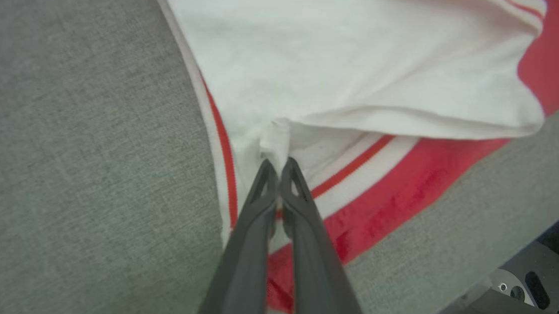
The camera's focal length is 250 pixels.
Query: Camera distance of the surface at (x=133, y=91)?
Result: ~10.1 centimeters
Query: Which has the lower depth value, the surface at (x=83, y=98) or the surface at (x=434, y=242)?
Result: the surface at (x=83, y=98)
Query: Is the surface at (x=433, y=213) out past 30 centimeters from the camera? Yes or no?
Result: no
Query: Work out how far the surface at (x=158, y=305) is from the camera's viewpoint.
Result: ~10.3 centimeters
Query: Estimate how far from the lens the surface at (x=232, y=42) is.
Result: ~10.7 centimeters
